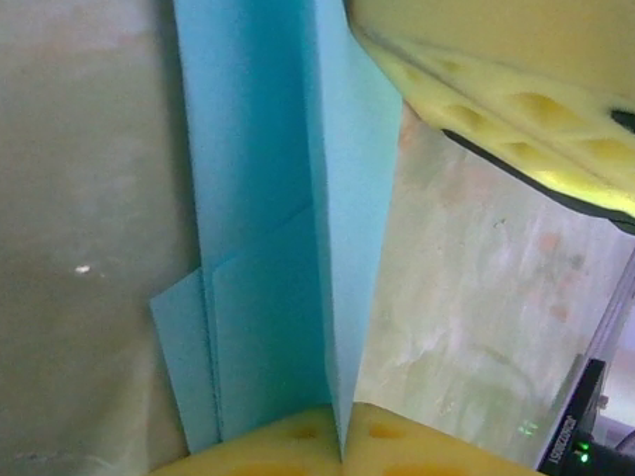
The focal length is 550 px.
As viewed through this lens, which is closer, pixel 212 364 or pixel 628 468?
pixel 212 364

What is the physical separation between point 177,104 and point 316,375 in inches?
1.88

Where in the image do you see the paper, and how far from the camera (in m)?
[257,169], 0.070 m

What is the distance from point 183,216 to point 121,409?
2.3cm

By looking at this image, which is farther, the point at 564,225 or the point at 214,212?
the point at 564,225

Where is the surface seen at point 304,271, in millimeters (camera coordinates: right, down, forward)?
(-2, 5, 81)

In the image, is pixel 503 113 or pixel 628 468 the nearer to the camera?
pixel 503 113

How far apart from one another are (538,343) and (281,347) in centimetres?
19.6

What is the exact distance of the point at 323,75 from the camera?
0.07 meters

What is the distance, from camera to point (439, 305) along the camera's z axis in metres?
0.14

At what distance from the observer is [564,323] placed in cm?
28.8

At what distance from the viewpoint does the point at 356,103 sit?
8.0cm

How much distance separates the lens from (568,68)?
0.06 meters

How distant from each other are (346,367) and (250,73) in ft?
0.16

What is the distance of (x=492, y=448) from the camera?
0.22 metres

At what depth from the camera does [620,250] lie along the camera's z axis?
42.3 cm

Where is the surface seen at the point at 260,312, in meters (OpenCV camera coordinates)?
(-0.008, 0.010, 0.077)

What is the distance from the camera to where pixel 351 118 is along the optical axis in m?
0.08
